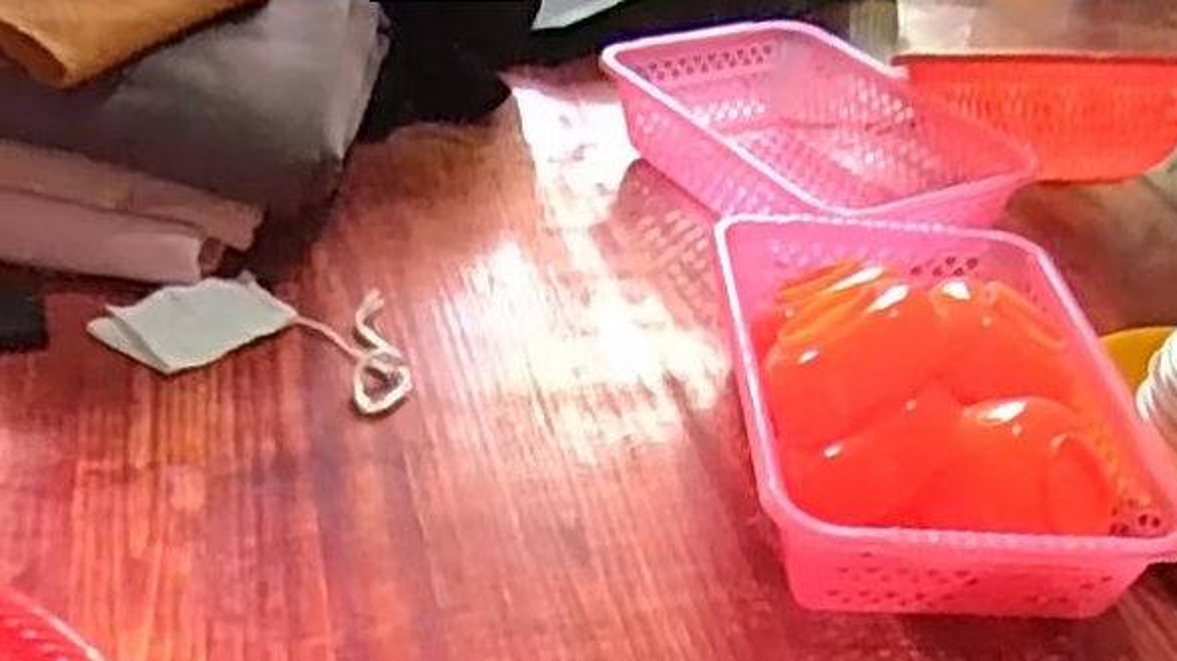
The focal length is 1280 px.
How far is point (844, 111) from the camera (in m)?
0.95
